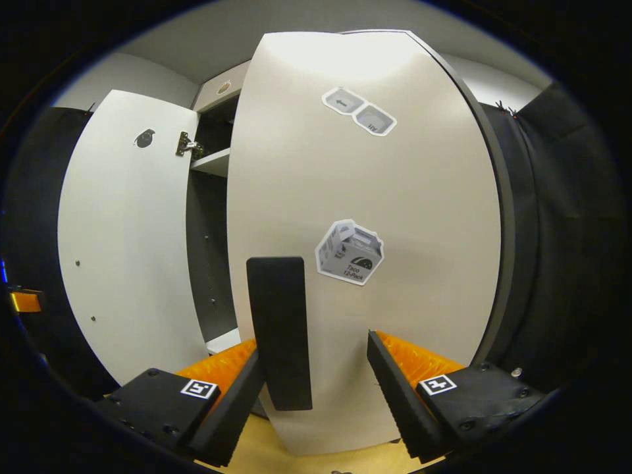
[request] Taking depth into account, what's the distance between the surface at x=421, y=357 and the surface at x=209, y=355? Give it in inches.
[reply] approximately 18.1 in
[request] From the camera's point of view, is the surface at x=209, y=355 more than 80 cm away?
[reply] no
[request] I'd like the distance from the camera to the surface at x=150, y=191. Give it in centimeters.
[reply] approximately 27.3 cm
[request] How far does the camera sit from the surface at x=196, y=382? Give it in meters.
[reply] approximately 0.062 m
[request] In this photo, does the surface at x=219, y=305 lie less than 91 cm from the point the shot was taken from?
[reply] yes
